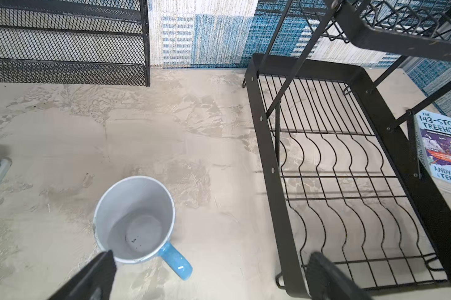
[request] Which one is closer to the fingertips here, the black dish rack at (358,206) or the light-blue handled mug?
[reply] Among the black dish rack at (358,206) and the light-blue handled mug, the end effector's fingertips are closer to the light-blue handled mug.
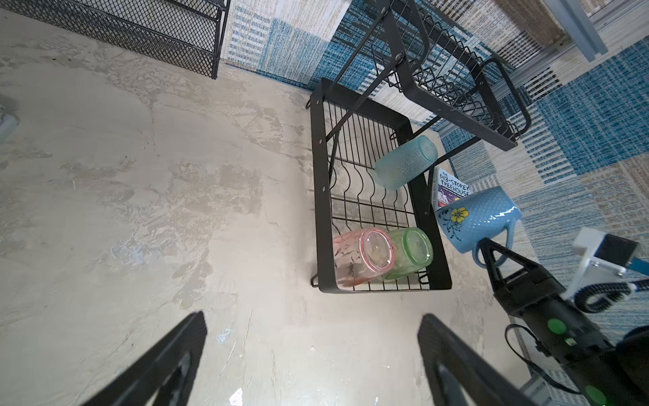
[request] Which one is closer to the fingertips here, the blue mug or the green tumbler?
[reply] Among the blue mug and the green tumbler, the end effector's fingertips are closer to the green tumbler.
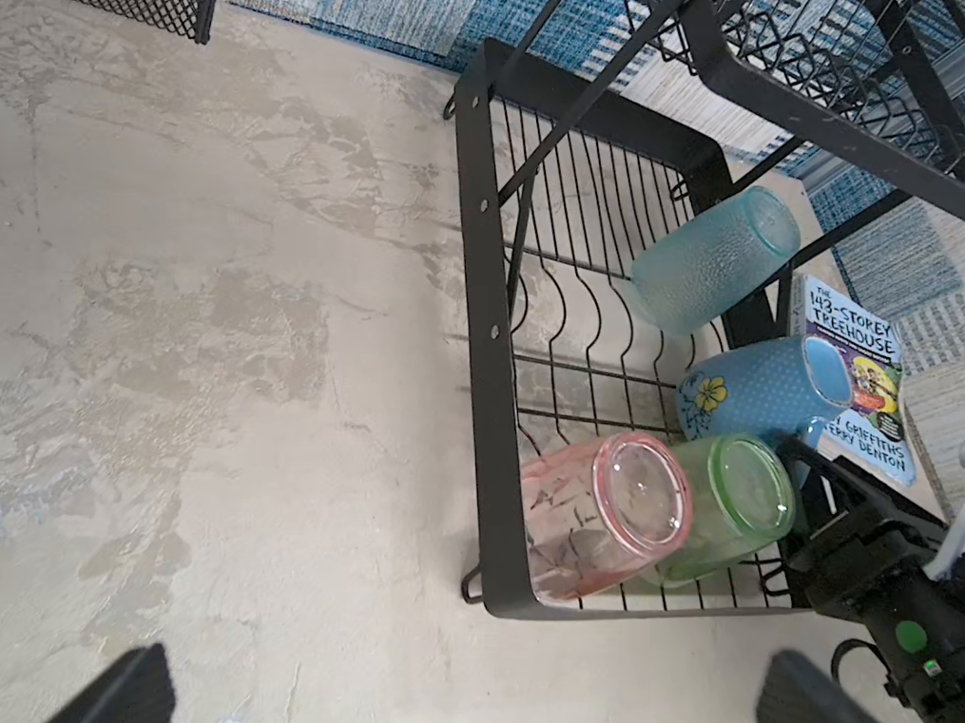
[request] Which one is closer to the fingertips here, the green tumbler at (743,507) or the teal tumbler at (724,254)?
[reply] Among the green tumbler at (743,507) and the teal tumbler at (724,254), the end effector's fingertips are closer to the green tumbler.
